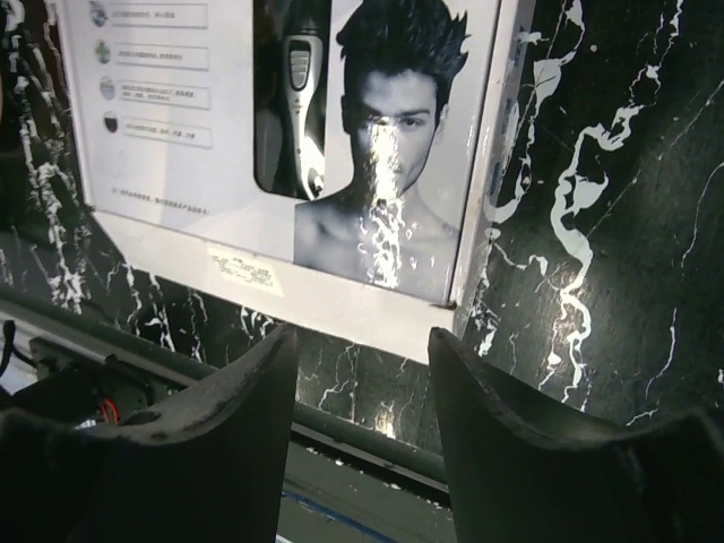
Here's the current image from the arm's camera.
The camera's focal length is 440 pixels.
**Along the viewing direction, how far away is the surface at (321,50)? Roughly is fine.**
About 203 mm.

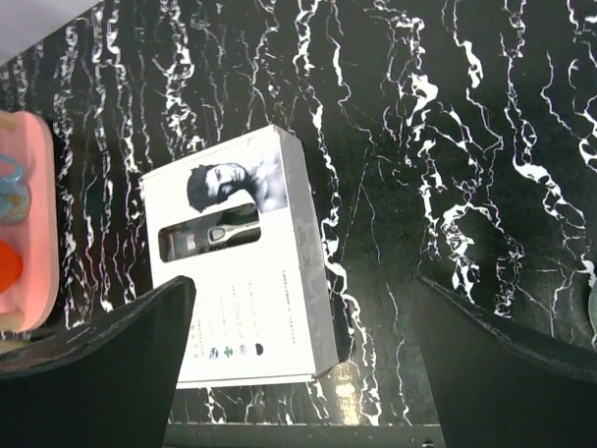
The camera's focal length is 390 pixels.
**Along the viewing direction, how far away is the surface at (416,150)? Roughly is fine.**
About 415 mm.

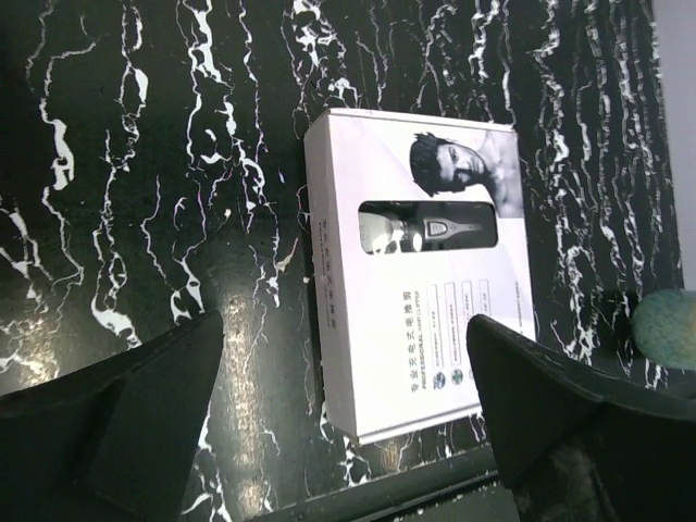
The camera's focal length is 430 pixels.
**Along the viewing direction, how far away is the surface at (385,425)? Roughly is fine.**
About 344 mm.

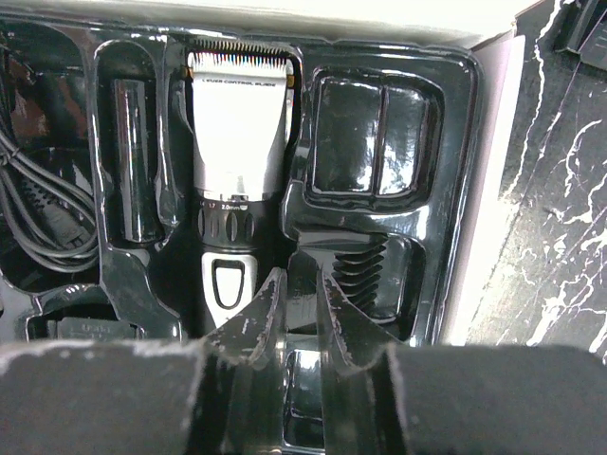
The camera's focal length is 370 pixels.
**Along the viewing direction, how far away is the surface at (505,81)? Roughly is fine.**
About 126 mm.

